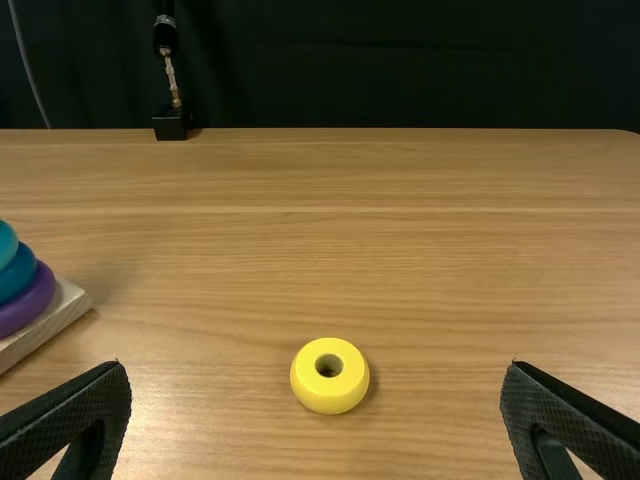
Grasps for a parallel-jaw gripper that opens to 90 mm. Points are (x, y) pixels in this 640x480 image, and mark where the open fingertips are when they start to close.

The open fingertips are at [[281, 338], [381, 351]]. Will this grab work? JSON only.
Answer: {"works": false, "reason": "slips"}

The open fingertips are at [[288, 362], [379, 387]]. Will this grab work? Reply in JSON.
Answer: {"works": true}

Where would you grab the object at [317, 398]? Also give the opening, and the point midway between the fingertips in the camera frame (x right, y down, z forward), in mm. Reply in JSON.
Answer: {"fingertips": [[274, 380], [385, 385]], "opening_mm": 70, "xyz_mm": [10, 90, 247]}

